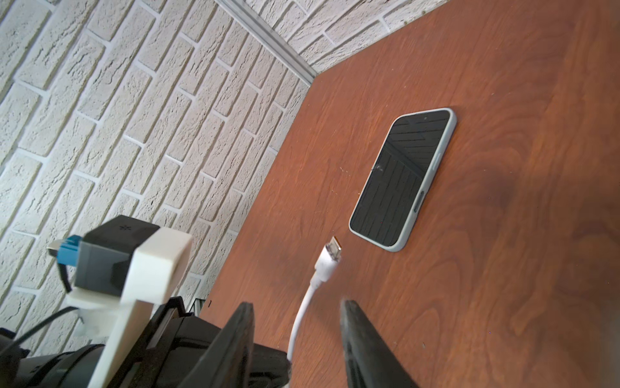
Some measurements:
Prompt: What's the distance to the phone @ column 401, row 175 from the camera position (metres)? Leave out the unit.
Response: 0.241

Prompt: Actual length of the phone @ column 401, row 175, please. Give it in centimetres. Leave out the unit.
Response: 15.4

